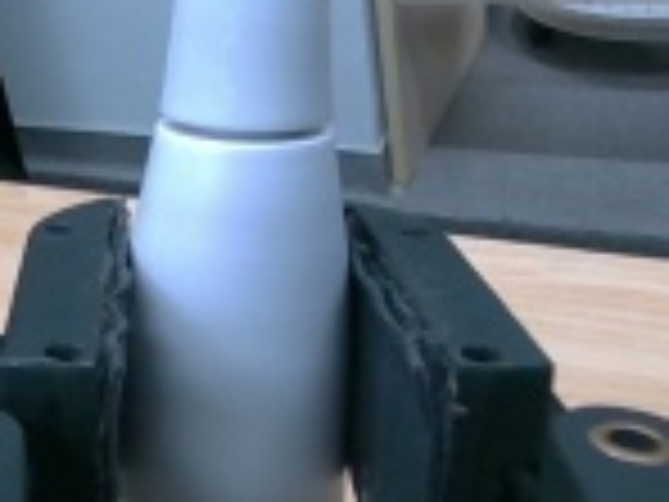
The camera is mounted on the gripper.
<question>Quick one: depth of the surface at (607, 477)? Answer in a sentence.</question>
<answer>The distance between the lens and the surface at (607, 477) is 0.07 m.</answer>
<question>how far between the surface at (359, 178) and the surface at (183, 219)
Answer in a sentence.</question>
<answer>The surface at (359, 178) and the surface at (183, 219) are 1.63 m apart.</answer>
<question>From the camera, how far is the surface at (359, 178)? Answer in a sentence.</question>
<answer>In this image, the depth of the surface at (359, 178) is roughly 1.71 m.</answer>
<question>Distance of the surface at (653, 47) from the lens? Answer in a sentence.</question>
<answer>The surface at (653, 47) has a depth from the camera of 2.01 m.</answer>
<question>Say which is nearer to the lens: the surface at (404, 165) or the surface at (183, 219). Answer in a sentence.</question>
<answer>The nearer to the camera, of the surface at (404, 165) and the surface at (183, 219), is the surface at (183, 219).</answer>
